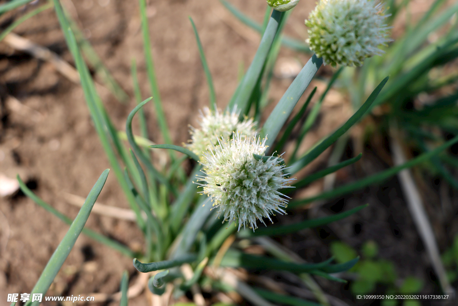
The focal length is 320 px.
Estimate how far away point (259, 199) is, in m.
0.175
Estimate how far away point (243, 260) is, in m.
0.272
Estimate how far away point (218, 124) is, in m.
0.203
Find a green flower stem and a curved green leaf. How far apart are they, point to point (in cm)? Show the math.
Green flower stem: pixel (256, 63), depth ≈ 19.7 cm
Curved green leaf: pixel (163, 263), depth ≈ 18.8 cm
Gap across the image ≈ 13.2 cm
Depth gap = 19.7 - 18.8 = 0.9 cm
Distance = sqrt(gap across the image^2 + depth gap^2) = sqrt(13.2^2 + 0.9^2) = 13.2 cm
